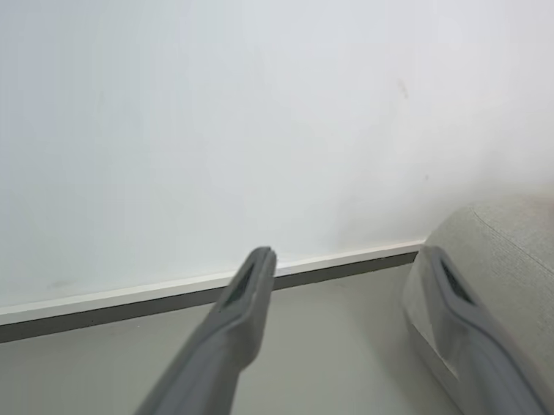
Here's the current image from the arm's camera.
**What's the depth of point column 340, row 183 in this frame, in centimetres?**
About 68.0 centimetres

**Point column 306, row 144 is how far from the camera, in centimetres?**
About 61.3 centimetres

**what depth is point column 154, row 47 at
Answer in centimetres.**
About 47.7 centimetres

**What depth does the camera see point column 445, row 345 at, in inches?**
About 3.1 inches

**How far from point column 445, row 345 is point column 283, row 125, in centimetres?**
About 53.1 centimetres

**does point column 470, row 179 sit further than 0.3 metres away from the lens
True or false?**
True

